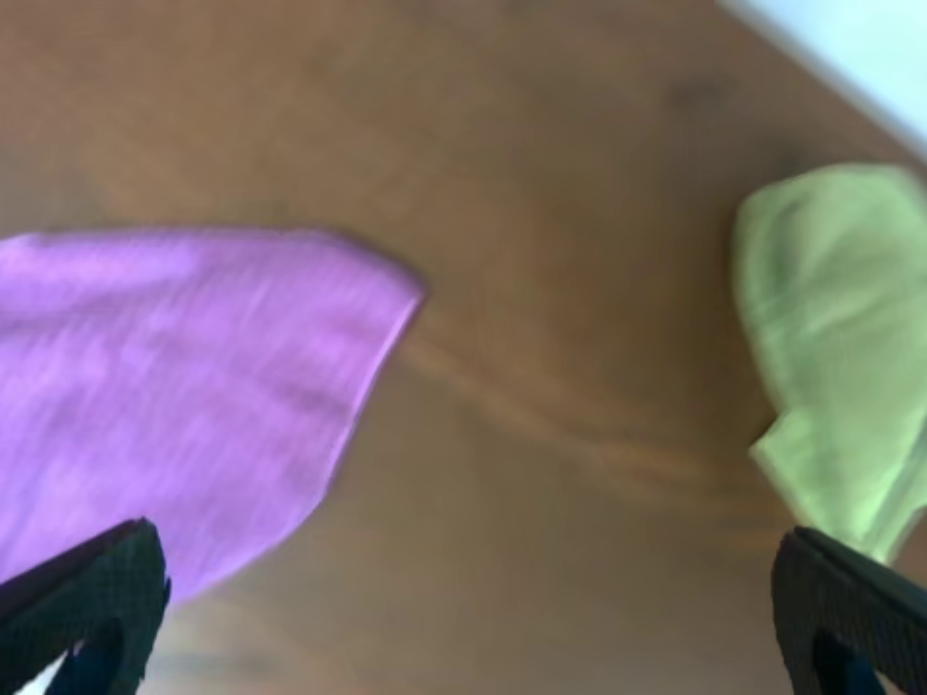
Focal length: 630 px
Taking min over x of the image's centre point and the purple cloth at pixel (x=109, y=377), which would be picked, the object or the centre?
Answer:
The object.
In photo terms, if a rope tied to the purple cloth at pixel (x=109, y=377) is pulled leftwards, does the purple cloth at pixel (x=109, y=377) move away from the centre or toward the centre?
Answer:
Away from the centre.
